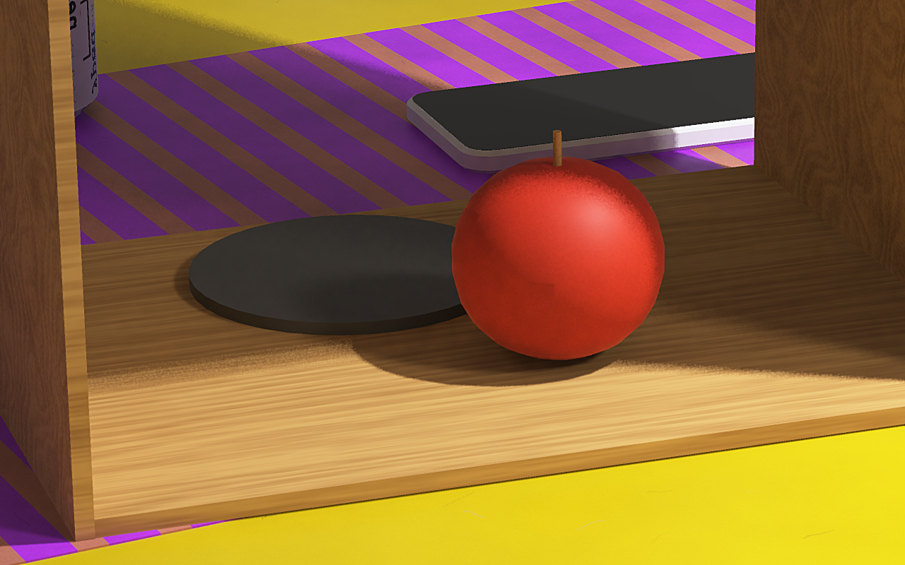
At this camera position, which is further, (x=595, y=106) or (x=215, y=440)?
(x=595, y=106)

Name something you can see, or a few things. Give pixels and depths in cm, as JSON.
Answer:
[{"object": "phone", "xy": [592, 113], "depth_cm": 138.7}]

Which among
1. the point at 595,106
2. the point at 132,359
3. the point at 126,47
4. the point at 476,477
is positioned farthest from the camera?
the point at 126,47

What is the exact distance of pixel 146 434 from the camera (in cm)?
112.7

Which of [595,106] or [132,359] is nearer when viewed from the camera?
[132,359]

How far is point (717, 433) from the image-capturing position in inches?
44.18

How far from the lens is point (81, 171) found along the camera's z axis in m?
1.362

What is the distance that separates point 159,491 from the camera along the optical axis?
108.9 centimetres

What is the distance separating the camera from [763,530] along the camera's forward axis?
107.3 centimetres

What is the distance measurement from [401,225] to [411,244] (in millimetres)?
18

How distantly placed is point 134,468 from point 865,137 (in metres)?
0.275

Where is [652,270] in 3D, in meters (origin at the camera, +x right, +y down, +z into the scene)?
(0.057, -0.003, 1.159)

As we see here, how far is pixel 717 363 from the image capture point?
3.844 feet

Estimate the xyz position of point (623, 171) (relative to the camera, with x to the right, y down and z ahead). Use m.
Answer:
(0.057, -0.037, 1.354)

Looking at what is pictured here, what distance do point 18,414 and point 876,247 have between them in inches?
11.18

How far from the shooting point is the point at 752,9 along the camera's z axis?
1532 millimetres

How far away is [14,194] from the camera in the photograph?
1.095 metres

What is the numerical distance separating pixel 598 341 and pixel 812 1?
174mm
